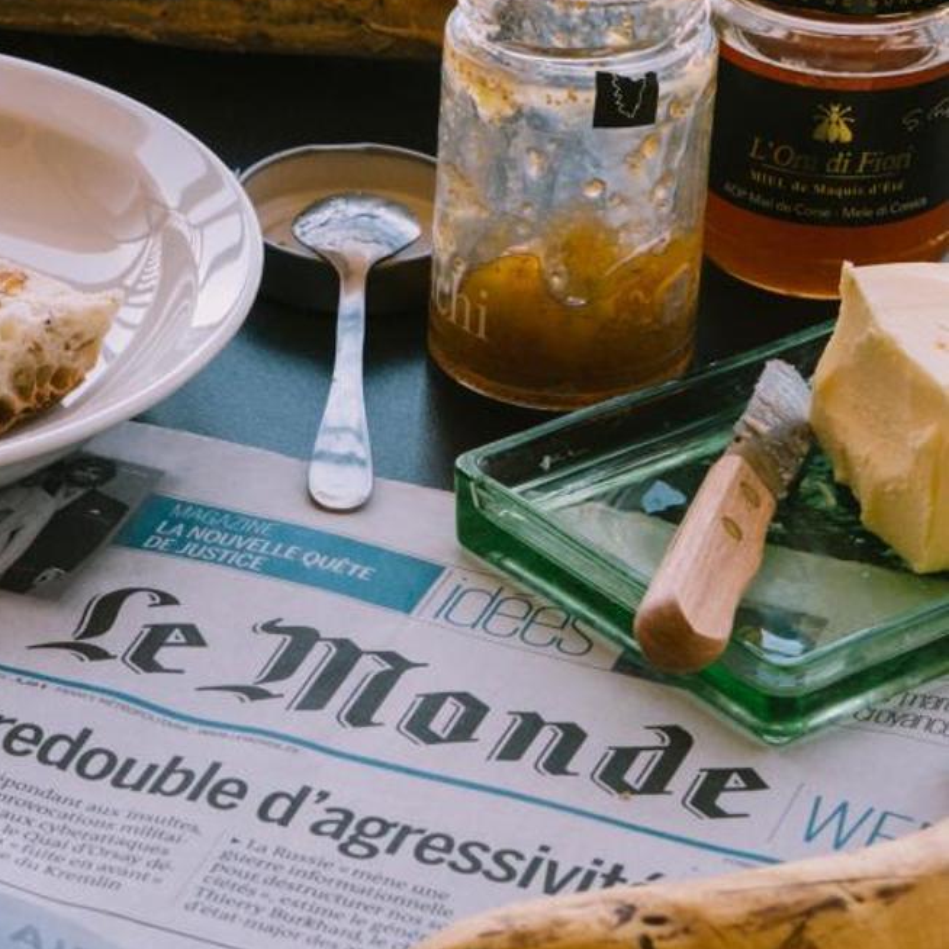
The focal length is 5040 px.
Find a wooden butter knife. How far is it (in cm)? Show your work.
Position in the image: (726, 527)
Endpoints: (662, 672), (795, 370)
Size in pixels = √((795 − 662)² + (672 − 370)²) = 330 px
Real size ≈ 6.7 cm
Distance = focal length × real size / size in pixels = 5040 × 6.7 / 330 = 102.3 cm
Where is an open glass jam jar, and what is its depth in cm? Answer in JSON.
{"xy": [569, 155], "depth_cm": 108.2}
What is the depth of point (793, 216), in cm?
112.3
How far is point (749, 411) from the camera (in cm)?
105.1
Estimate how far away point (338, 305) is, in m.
1.14
